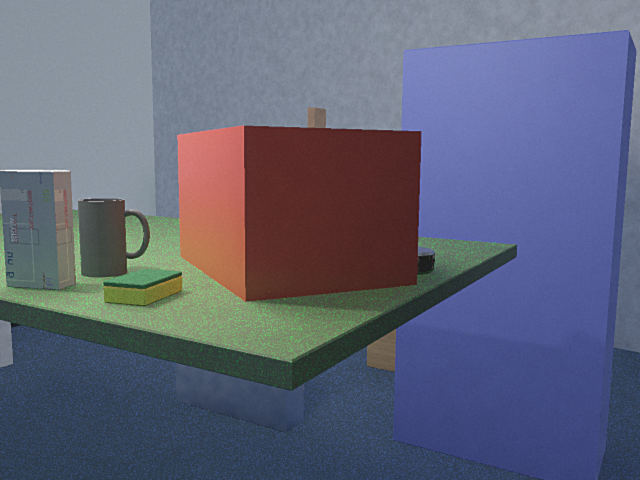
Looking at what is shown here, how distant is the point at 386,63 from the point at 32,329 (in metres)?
2.824

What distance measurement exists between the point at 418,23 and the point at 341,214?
3.444 metres

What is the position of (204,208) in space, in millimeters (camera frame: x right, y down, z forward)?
(-178, -49, 922)

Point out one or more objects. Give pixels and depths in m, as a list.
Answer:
- mug (106, 236): 0.899 m

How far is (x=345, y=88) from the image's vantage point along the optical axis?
4.330 m

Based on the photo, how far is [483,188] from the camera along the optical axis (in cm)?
192.4

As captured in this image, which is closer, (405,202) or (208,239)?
(405,202)

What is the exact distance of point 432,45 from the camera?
3850mm

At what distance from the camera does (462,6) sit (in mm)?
3692

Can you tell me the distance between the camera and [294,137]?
0.759 m

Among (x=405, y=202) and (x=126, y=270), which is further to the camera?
(x=126, y=270)

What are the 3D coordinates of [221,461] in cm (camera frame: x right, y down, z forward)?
(-33.5, 75.3, 203.6)

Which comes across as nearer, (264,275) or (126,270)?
(264,275)

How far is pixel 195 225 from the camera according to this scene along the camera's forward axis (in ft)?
3.219

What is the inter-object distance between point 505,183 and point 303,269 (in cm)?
127.4

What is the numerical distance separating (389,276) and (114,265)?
416 mm

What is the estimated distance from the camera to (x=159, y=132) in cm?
583.0

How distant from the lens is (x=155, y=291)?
0.749m
